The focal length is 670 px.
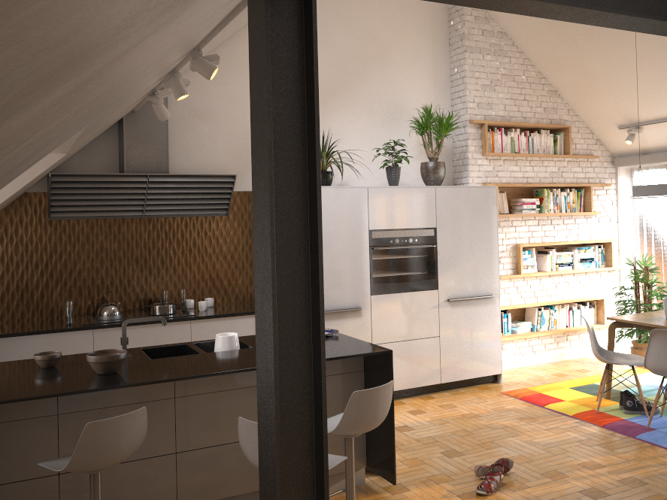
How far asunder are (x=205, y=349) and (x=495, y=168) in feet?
13.6

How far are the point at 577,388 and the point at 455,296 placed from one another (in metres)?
1.46

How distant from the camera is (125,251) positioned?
5.93 meters

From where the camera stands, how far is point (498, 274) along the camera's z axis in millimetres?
6733

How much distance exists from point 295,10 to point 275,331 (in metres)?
0.81

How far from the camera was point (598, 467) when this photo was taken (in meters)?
4.51

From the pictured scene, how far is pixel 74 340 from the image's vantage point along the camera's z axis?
5.22 m

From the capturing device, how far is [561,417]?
221 inches

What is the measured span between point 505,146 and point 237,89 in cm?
308

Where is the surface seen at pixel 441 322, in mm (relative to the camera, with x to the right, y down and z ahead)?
(1045, 693, 6453)

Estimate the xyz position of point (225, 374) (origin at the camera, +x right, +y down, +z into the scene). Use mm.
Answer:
(-570, 652, 3581)

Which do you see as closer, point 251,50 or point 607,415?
point 251,50

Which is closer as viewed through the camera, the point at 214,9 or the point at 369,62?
the point at 214,9

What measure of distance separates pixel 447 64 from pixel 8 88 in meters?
6.82

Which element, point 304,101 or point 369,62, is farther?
point 369,62

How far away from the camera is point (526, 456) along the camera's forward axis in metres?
4.77

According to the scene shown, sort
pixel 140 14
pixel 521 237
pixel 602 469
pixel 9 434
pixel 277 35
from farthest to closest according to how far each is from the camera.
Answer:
pixel 521 237
pixel 602 469
pixel 9 434
pixel 277 35
pixel 140 14

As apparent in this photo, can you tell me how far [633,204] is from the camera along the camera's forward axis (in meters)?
7.89

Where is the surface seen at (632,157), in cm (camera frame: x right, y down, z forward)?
(355, -110, 778)

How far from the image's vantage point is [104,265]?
5.87m

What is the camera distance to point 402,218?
6.23 metres

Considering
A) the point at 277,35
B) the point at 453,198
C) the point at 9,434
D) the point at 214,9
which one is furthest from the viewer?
the point at 453,198

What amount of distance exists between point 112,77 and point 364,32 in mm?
5308
